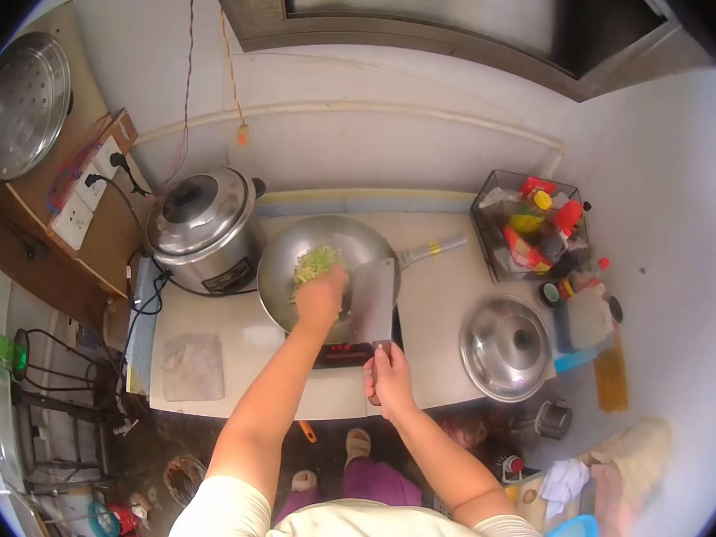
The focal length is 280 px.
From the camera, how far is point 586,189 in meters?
0.705

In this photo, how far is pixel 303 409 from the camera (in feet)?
2.182

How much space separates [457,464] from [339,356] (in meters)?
0.381

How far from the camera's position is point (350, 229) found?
2.067ft

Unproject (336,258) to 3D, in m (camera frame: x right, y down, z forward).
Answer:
(-0.055, -0.026, 0.710)

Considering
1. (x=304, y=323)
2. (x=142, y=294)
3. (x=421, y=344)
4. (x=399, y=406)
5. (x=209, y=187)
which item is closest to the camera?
(x=399, y=406)

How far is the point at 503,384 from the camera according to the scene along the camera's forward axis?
652 millimetres

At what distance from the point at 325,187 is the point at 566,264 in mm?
801

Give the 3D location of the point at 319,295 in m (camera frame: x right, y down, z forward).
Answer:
(-0.057, 0.040, 0.405)

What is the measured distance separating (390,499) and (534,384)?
1.664ft

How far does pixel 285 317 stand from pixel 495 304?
2.078 ft

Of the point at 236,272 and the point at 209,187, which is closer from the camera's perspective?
the point at 209,187

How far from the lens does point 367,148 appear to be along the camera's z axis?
0.766m

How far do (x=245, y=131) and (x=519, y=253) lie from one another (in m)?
0.741

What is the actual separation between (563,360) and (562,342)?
70 millimetres

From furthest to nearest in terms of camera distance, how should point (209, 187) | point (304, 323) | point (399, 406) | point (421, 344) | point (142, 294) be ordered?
point (421, 344) > point (142, 294) > point (209, 187) > point (304, 323) > point (399, 406)

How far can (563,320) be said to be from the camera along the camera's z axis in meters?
0.658

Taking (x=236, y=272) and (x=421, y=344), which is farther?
(x=421, y=344)

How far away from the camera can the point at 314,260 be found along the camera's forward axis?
683mm

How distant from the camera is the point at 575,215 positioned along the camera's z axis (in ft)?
2.169

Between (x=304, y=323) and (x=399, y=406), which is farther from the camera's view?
(x=304, y=323)

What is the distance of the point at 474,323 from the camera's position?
0.727 meters

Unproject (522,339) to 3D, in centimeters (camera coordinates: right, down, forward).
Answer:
(44.7, 18.6, 63.2)
